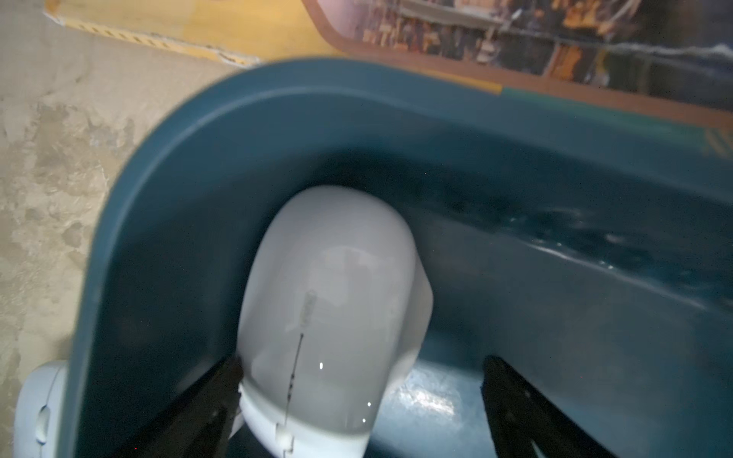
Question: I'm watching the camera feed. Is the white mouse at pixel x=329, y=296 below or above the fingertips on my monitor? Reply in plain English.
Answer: The white mouse at pixel x=329, y=296 appears above the fingertips in the image.

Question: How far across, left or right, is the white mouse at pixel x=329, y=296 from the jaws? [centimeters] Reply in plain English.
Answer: The off-center distance of the white mouse at pixel x=329, y=296 from the gripper centerline is 1.1 centimeters left.

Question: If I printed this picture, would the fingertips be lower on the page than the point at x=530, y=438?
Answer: No.

